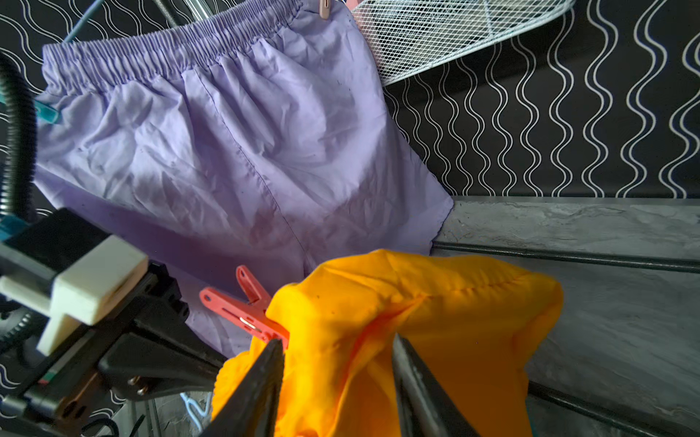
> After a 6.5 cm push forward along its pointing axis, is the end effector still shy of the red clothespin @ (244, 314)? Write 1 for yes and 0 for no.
0
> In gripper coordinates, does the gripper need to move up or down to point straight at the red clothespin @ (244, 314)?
down
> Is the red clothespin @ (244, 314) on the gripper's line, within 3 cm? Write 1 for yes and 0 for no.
0
